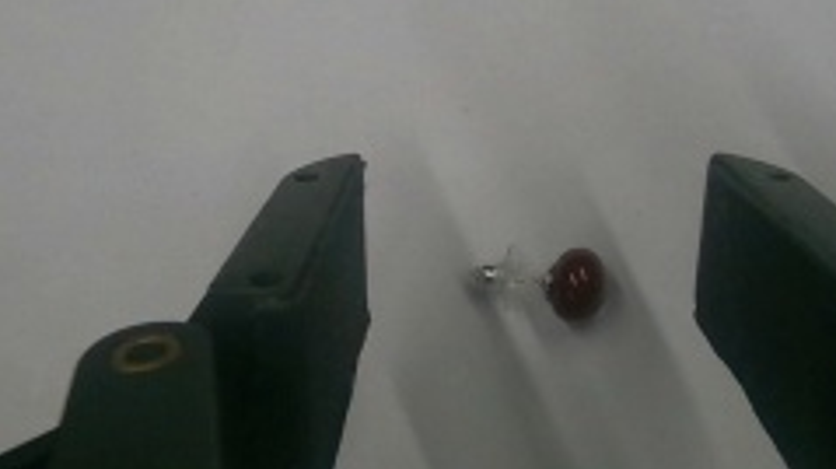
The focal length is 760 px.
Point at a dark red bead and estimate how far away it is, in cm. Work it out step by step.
Location: (575, 278)
Opposite edges: (575, 250), (575, 320)
Apparent size = 320 − 250 = 70 px
Physical size ≈ 1.1 cm
Distance = focal length × physical size ÷ apparent size = 760 × 1.1 ÷ 70 = 11.9 cm
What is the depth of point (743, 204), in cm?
8.2
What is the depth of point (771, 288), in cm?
7.8
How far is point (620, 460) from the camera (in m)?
0.115
